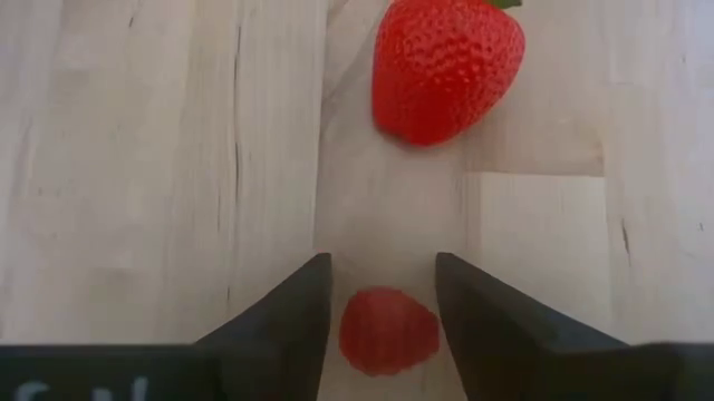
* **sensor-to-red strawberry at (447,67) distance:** 89 millimetres
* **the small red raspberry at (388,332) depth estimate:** 102 millimetres
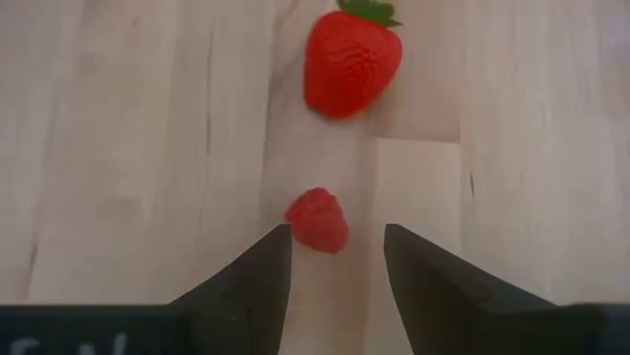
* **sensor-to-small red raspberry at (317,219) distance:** 129 millimetres
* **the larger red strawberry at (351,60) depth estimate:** 124 millimetres
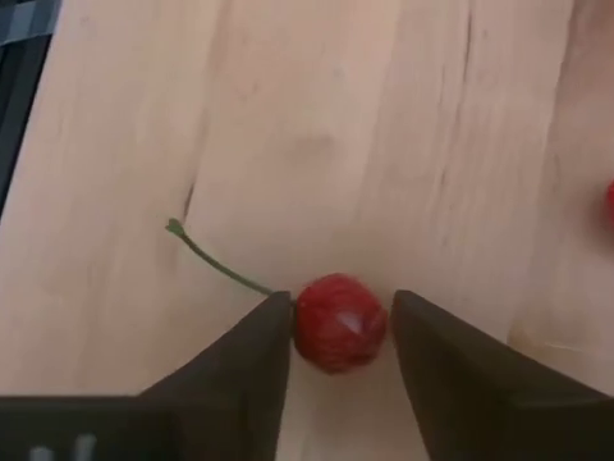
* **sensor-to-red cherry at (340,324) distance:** 98 millimetres
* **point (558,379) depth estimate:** 62 millimetres
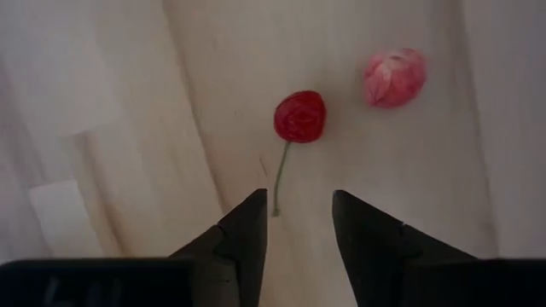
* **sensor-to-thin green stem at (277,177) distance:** 152 millimetres
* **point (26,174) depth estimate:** 183 millimetres
